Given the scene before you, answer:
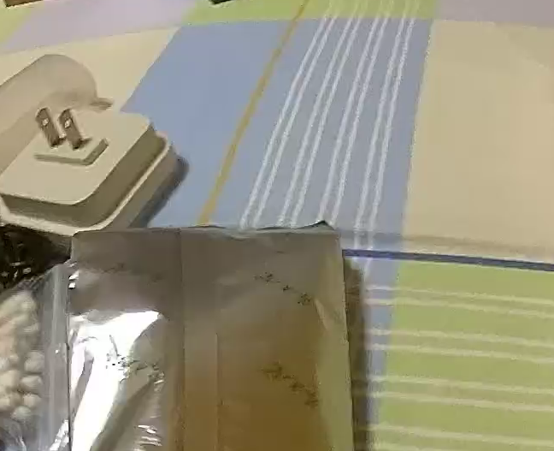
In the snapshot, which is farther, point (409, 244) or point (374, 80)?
point (374, 80)

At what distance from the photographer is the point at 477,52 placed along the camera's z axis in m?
0.309

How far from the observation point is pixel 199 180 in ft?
0.881

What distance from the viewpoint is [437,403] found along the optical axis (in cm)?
18.1

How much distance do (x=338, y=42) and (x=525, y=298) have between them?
0.599ft

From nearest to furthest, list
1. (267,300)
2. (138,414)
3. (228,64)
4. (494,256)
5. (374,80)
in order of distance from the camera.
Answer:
(138,414) → (267,300) → (494,256) → (374,80) → (228,64)

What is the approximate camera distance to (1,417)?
188 millimetres

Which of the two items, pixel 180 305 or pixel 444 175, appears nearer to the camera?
pixel 180 305

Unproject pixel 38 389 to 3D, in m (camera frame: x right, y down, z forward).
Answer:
(-0.077, 0.050, 0.190)

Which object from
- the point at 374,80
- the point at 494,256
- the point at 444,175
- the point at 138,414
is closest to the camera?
the point at 138,414

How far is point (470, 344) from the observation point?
19.3 centimetres

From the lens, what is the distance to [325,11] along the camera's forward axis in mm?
358

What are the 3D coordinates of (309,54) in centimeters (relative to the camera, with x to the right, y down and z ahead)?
(1.7, -9.0, 32.7)

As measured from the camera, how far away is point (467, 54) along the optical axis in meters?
0.309

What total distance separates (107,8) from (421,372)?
0.342m

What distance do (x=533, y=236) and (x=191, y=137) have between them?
0.511 feet

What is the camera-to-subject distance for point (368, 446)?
175 mm

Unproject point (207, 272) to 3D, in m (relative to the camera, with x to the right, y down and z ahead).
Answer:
(-0.016, 0.011, 0.150)

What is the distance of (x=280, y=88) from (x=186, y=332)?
0.638 feet

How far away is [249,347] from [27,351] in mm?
98

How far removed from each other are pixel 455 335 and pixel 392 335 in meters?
0.020

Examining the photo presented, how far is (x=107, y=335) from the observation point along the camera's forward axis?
0.134 m

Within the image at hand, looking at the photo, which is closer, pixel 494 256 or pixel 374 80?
pixel 494 256
